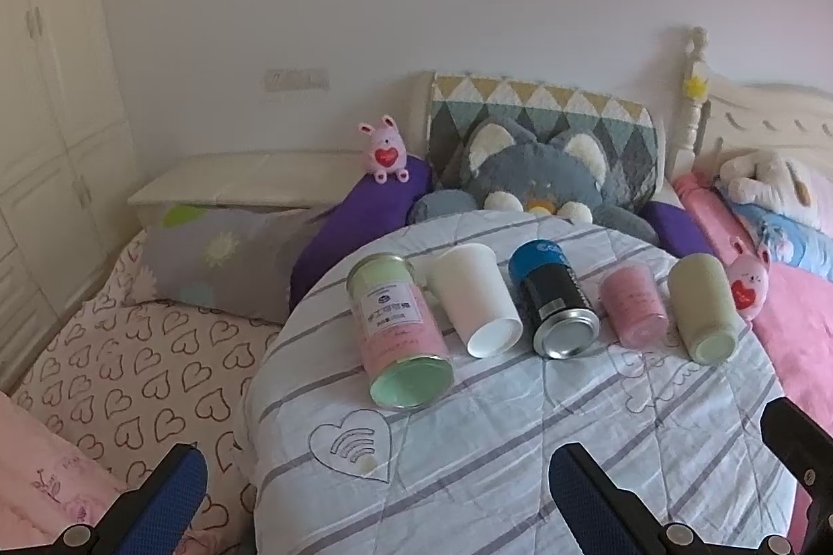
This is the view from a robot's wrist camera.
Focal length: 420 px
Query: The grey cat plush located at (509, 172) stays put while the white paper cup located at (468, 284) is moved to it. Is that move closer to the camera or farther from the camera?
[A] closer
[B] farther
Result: B
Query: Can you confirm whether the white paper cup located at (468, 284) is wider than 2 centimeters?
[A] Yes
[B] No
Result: A
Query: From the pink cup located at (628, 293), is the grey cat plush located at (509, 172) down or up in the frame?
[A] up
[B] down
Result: A
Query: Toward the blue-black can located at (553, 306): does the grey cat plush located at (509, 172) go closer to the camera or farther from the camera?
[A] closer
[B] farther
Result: A
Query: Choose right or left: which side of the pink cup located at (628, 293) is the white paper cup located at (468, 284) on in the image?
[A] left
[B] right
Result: A
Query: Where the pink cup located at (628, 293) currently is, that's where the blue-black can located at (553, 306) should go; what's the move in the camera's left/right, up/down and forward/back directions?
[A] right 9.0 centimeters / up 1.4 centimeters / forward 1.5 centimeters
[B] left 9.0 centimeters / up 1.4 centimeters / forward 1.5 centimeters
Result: A
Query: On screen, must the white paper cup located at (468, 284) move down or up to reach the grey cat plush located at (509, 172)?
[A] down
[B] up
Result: B
